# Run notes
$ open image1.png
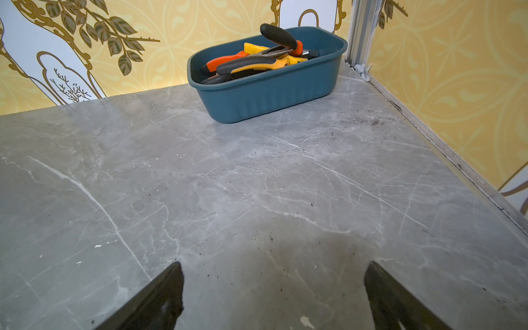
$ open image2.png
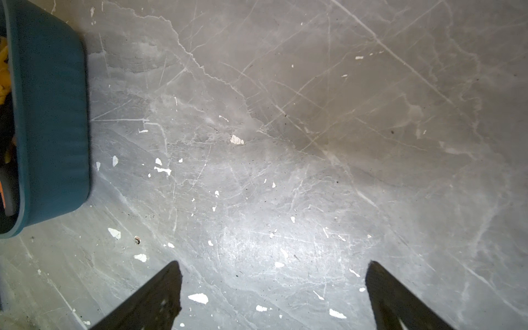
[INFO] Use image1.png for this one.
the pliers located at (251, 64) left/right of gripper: left
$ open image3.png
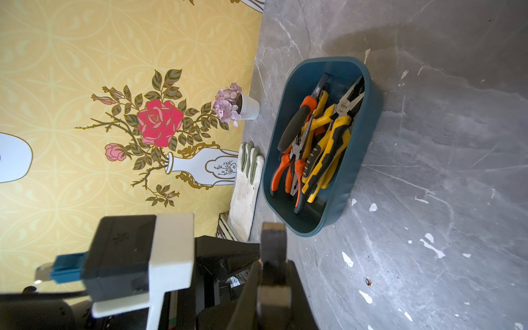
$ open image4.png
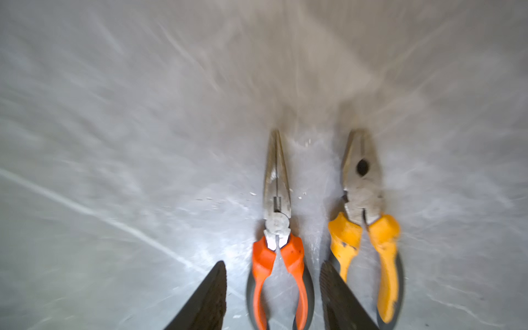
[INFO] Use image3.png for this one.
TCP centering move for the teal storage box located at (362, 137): right by 11.9 cm / up by 1.1 cm
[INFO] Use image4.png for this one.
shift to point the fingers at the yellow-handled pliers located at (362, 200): right by 5.8 cm / up by 1.7 cm
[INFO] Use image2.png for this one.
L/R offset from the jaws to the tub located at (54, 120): left by 23.3 cm
